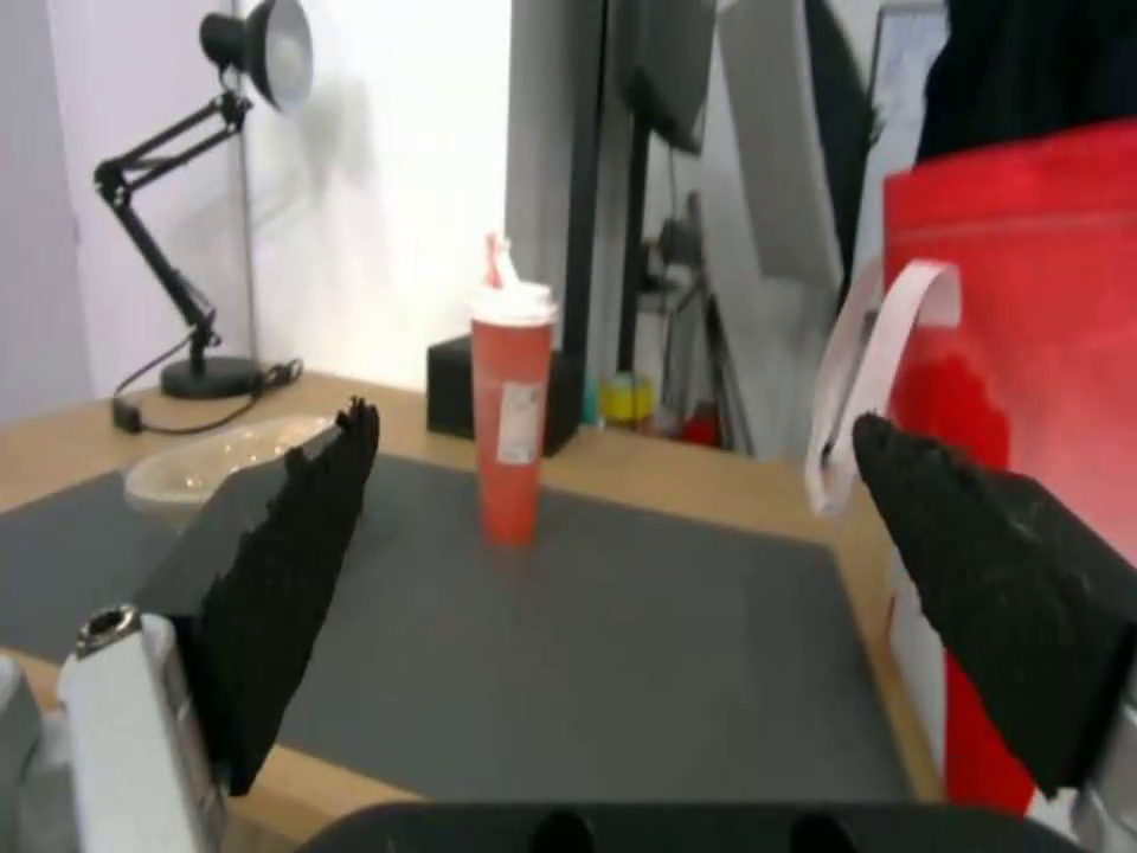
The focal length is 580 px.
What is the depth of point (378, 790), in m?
0.331
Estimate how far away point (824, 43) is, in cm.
166.2
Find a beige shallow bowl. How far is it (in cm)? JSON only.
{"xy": [199, 463], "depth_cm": 53.1}
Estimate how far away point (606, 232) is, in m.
1.440
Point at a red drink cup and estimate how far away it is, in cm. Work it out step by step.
Position in the image: (515, 318)
Edges: (475, 410), (543, 417)
Apparent span = sqrt((543 - 475)^2 + (417 - 410)^2) = 68 px
Real span ≈ 6.5 cm
Distance from the camera = focal length * real span / apparent span = 580 * 6.5 / 68 = 55.4 cm
